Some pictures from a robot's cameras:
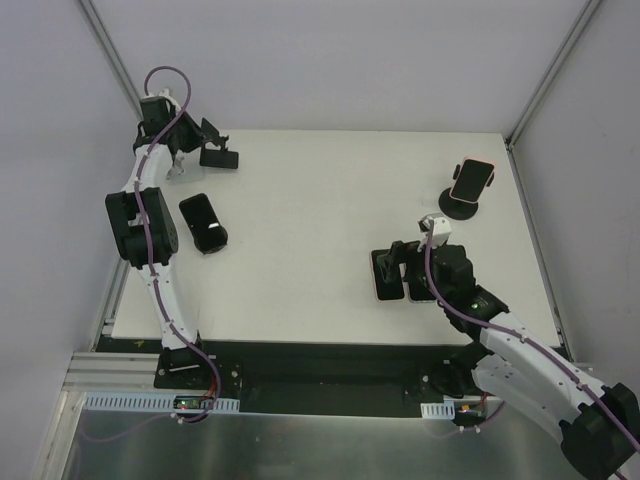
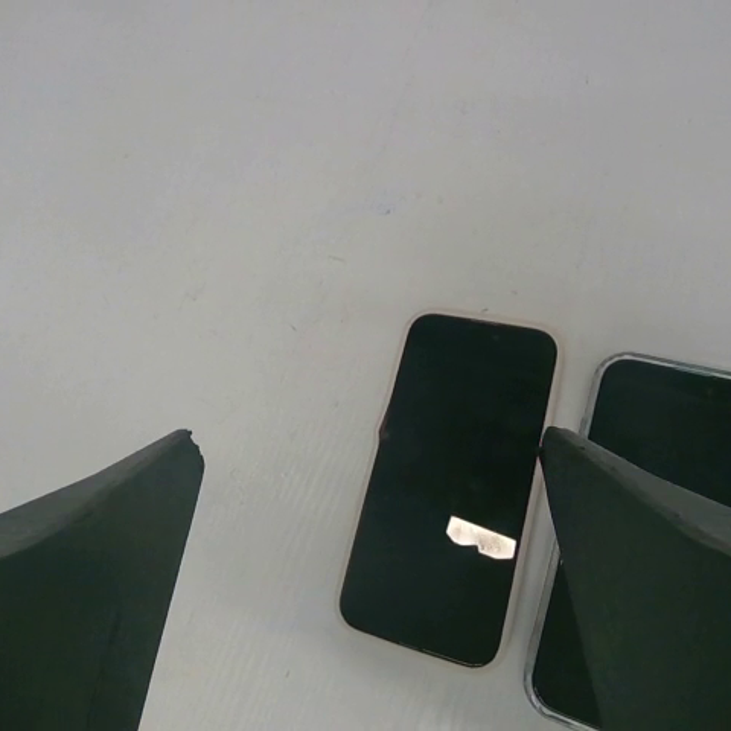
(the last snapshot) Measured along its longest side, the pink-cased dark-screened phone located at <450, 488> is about 14 centimetres.
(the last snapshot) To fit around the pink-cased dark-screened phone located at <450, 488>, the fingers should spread 7 centimetres.
